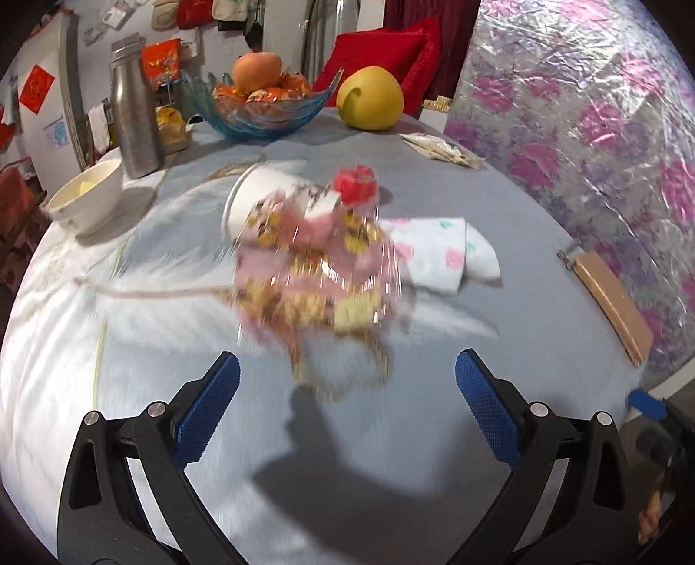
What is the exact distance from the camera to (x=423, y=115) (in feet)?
2.445

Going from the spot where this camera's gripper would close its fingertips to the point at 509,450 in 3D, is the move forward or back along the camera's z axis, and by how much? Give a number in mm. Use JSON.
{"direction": "back", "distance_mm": 74}

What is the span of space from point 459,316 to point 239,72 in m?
0.440

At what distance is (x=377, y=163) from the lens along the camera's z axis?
1.150 ft

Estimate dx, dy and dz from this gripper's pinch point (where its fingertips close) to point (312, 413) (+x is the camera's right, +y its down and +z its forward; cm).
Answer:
(-2.0, 4.2, 0.5)

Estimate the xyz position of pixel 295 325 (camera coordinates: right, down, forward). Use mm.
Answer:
(-35, 32, 172)

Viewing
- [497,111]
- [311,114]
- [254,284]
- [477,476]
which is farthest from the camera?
[497,111]

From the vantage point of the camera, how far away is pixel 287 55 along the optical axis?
1.521m

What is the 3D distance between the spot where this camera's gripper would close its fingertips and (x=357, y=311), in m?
0.049

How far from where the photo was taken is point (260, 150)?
1.130ft

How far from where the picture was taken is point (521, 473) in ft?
0.132

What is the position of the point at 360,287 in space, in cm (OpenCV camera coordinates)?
(0.9, 0.7, 18.2)

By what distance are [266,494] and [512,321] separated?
21.7cm

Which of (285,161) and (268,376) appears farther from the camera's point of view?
(285,161)

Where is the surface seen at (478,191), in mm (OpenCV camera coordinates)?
(190, -126, 342)

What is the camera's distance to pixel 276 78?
0.328 m

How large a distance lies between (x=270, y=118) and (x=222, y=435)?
39.7 cm

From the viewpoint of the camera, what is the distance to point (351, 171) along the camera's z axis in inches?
10.36

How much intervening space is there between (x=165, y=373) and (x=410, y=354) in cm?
16.2

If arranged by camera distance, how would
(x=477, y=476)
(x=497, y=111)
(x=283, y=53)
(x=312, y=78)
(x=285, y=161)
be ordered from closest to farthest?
(x=477, y=476) → (x=285, y=161) → (x=497, y=111) → (x=283, y=53) → (x=312, y=78)

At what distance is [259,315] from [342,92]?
43.2 cm

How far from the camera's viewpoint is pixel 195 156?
0.338 m

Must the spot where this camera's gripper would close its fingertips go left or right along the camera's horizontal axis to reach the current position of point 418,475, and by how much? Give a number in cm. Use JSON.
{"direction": "right", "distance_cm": 3.9}

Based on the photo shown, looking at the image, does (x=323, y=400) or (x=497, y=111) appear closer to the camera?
(x=323, y=400)

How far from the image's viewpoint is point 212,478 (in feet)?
0.327

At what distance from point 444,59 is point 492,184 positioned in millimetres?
477

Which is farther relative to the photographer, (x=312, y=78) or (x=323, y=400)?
(x=312, y=78)
